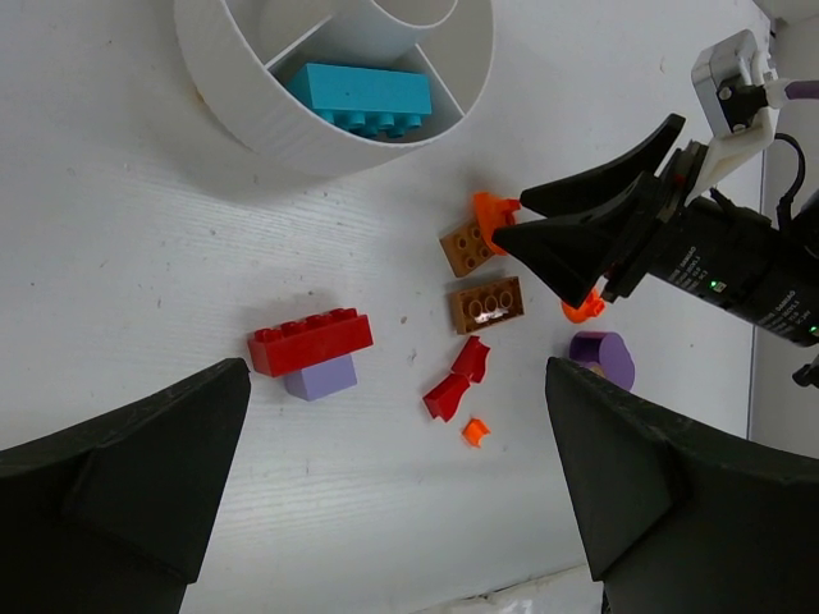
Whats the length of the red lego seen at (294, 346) approx. 6.9 cm
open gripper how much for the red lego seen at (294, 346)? approx. 2.6 cm
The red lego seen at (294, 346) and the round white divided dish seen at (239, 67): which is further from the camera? the red lego
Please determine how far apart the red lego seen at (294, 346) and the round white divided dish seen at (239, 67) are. approx. 13.7 cm
